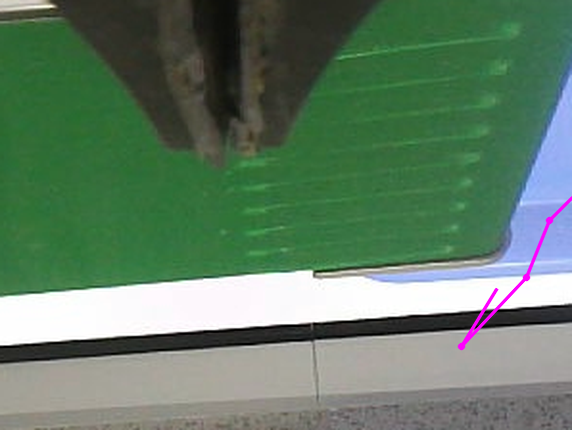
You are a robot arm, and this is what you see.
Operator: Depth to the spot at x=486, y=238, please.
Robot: roughly 37.1 centimetres
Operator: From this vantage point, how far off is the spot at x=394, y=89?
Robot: roughly 29.3 centimetres
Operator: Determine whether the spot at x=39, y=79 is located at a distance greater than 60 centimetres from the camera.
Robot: no
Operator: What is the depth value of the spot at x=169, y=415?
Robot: roughly 54.7 centimetres
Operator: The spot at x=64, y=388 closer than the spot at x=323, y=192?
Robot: no
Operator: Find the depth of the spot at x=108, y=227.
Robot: roughly 33.9 centimetres
